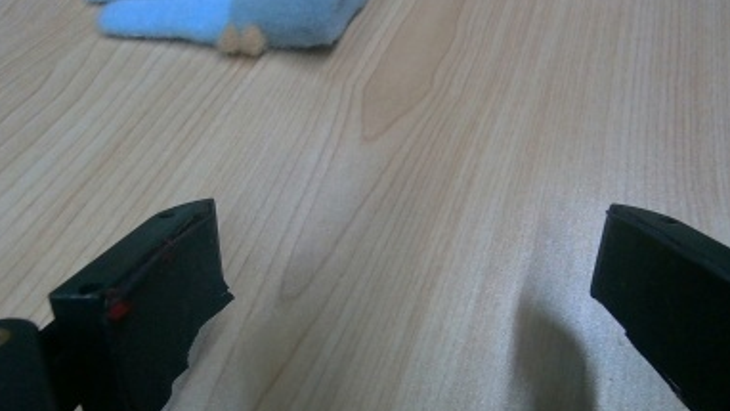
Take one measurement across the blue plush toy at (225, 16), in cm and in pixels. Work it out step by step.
True span: about 10.5 cm
Endpoints: (100, 16), (352, 16)
Span in pixels = 352 - 100 = 252 px
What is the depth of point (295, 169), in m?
0.13
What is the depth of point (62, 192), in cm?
13.1
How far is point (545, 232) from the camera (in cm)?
11.9
